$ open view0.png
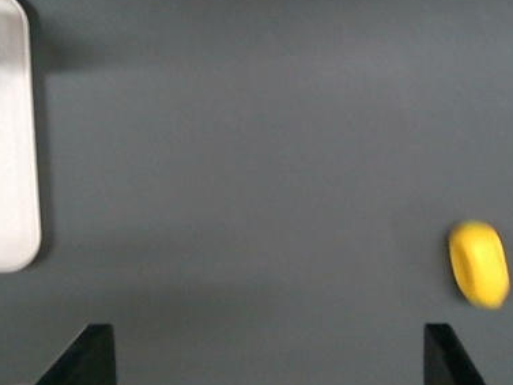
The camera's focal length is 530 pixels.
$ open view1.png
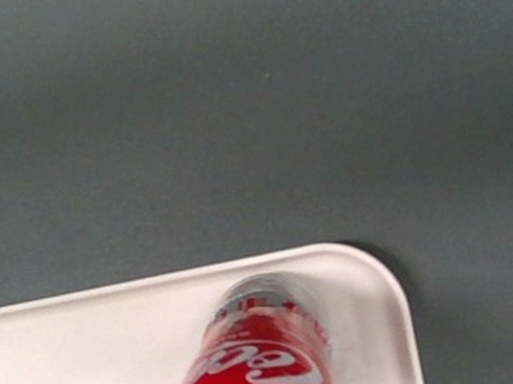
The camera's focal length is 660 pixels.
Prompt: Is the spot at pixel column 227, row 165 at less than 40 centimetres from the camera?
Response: yes

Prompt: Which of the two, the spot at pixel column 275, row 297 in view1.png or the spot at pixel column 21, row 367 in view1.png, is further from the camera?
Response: the spot at pixel column 21, row 367 in view1.png

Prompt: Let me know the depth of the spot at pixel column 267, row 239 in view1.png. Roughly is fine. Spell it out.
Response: twenty-nine centimetres

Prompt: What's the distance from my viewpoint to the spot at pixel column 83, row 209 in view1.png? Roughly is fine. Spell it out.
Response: thirty-one centimetres

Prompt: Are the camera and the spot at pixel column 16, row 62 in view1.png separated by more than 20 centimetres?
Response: yes

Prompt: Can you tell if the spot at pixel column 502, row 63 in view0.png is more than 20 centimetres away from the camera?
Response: yes

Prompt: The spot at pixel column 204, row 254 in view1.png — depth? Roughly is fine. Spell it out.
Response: thirty centimetres

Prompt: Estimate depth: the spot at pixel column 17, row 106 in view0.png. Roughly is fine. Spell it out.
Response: fifty-one centimetres

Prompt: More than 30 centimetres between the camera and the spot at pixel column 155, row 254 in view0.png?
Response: yes

